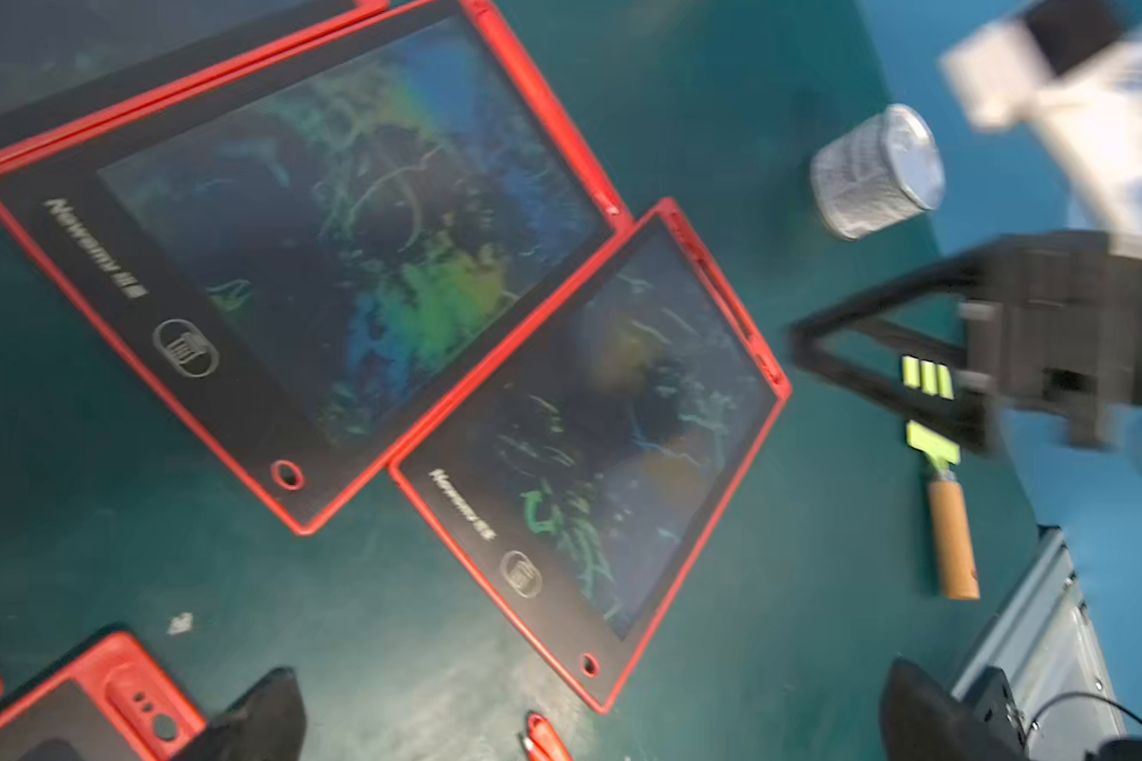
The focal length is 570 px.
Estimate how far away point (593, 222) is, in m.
0.30
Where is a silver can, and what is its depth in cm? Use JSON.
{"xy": [877, 174], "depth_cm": 39.2}
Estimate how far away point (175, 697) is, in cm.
17.6
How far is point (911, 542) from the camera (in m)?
0.41
